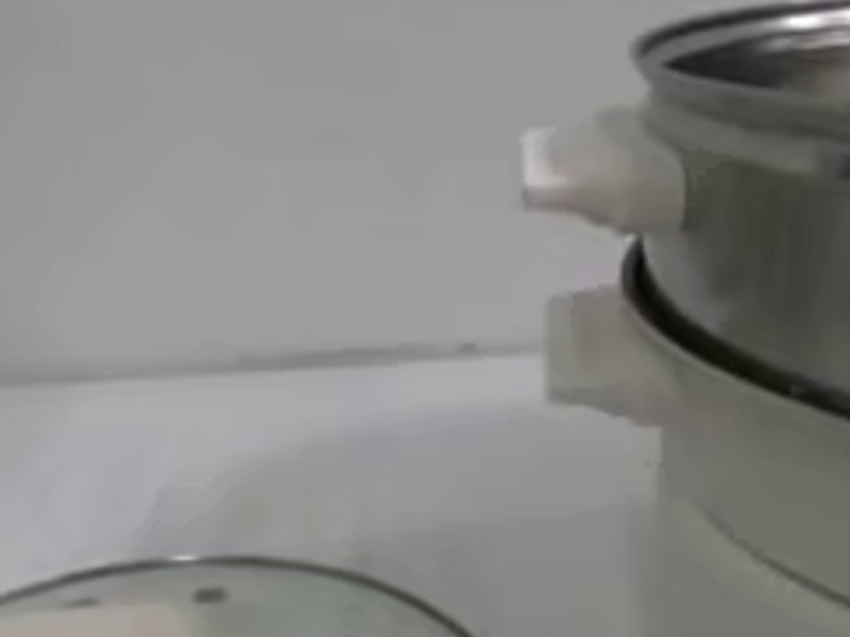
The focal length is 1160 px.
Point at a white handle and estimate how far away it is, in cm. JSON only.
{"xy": [606, 176], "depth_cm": 32.1}
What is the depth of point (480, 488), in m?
0.570
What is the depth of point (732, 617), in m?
0.337
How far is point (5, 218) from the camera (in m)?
0.696
